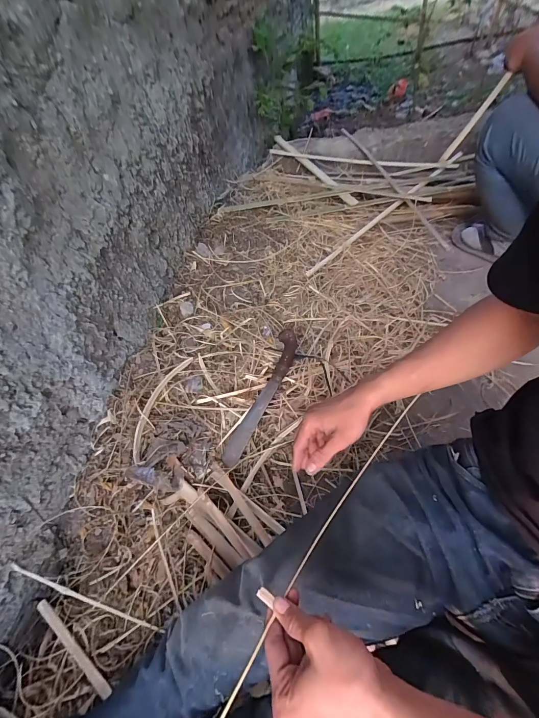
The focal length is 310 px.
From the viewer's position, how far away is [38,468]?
670 millimetres

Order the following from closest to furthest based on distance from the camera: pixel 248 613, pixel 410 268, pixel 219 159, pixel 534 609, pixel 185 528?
pixel 534 609
pixel 248 613
pixel 185 528
pixel 410 268
pixel 219 159

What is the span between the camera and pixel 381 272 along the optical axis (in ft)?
3.671

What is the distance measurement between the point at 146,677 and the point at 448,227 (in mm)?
1597

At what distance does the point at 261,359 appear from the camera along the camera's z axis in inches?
36.01

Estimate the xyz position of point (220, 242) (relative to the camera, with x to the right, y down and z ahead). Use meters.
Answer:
(-0.203, -0.487, 1.278)

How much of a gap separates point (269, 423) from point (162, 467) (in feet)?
0.980

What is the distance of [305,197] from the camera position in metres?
1.396

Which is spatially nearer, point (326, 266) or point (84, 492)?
point (84, 492)

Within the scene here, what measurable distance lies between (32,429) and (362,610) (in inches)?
27.48

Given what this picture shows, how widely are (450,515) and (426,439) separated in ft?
1.498

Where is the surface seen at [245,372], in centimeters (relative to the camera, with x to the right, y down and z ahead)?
(-7.0, 4.0, 90.1)

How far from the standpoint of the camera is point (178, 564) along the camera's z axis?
666mm

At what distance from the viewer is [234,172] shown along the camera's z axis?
1686 mm

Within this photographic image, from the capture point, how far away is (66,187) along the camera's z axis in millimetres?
725

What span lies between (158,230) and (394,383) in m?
0.979

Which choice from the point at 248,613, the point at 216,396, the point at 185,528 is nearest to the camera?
the point at 248,613

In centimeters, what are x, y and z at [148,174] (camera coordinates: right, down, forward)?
(-39.6, -60.5, 100.2)

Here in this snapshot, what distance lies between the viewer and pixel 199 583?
0.633 metres

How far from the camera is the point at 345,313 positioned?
0.981 metres

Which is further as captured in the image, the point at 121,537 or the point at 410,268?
the point at 410,268

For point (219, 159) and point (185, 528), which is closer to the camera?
point (185, 528)

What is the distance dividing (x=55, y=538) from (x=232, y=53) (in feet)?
8.294
